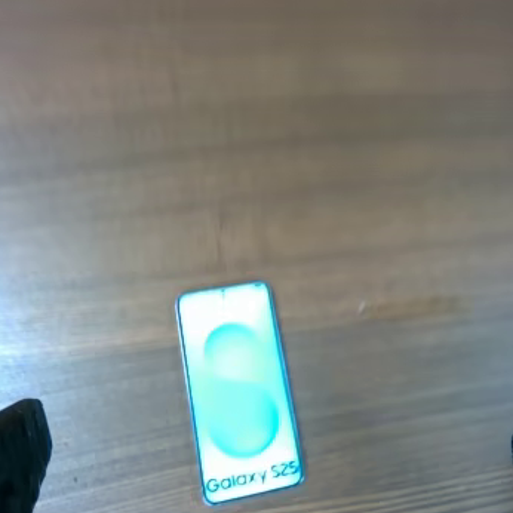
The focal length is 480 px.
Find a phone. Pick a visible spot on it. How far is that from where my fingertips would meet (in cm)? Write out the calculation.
Where the fingertips would meet: pixel (280, 424), depth ≈ 9.5 cm
Phone: pixel (230, 341), depth ≈ 35.2 cm
Ahead = object depth − fingertip depth = 35.2 − 9.5 = 25.7 cm
Right of the fingertips ≈ -3.9 cm
Down from the fingertips ≈ 3.0 cm
Total distance = √(ahead² + right² + down²) = √(25.7² + (-3.9)² + 3.0²) = 26.2 cm
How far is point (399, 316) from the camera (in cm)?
38.3
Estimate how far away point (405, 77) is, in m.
0.45
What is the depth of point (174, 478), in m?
0.33
